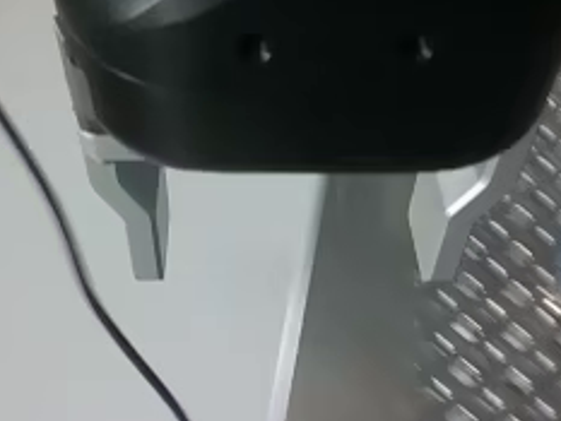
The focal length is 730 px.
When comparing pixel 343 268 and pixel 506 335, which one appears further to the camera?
pixel 343 268

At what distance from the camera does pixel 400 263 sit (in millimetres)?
338

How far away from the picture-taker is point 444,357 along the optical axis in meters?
0.313

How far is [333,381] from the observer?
1.018 feet

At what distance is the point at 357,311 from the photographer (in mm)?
326

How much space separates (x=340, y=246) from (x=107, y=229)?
116mm

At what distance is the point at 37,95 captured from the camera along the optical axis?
0.420 m

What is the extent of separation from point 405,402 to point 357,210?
0.095m

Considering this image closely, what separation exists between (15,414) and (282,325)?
12.4 cm

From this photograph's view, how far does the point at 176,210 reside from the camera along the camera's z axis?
364 mm

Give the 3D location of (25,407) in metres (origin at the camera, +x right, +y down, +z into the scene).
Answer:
(-0.113, 0.088, 0.317)

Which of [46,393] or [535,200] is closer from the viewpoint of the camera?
[46,393]

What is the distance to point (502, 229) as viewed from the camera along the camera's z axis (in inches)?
13.56

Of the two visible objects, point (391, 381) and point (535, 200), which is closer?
point (391, 381)

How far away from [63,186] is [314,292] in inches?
5.80

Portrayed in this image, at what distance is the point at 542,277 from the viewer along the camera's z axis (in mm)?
331

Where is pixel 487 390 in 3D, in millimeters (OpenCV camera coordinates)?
(85, 74, 305)

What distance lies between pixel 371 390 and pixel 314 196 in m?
0.102

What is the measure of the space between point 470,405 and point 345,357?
5.4 cm

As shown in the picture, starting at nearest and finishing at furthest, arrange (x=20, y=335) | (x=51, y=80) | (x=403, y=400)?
(x=403, y=400) → (x=20, y=335) → (x=51, y=80)

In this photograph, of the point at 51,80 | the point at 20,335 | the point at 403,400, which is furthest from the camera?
the point at 51,80

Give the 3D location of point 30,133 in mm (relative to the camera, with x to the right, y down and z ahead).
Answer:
(-140, -43, 405)

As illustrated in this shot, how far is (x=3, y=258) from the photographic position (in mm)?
359
